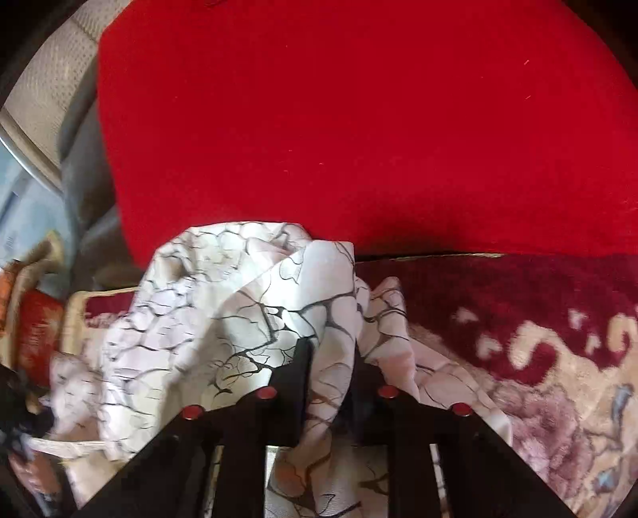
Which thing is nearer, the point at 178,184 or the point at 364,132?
the point at 364,132

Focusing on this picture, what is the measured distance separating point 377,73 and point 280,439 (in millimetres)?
222

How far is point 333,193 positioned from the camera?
0.194 m

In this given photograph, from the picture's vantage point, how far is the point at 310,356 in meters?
0.101

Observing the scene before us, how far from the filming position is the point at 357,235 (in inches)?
8.17

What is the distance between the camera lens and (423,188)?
166 mm

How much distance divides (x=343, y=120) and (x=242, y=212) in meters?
0.132

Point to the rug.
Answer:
[538,359]

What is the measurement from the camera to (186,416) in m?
0.063

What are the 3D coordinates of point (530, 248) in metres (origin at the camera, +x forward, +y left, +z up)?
(0.154, -0.181, 0.028)

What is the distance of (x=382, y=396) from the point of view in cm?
7.6

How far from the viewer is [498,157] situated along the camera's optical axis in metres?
0.130

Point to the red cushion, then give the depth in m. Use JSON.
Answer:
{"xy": [339, 120], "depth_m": 0.161}

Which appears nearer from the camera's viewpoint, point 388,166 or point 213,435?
point 213,435

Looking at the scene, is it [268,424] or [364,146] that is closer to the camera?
[268,424]

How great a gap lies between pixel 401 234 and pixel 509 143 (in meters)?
0.121

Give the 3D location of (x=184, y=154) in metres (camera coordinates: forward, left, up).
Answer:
(0.218, 0.154, 0.142)

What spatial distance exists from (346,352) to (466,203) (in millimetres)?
148

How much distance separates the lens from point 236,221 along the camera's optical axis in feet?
0.785
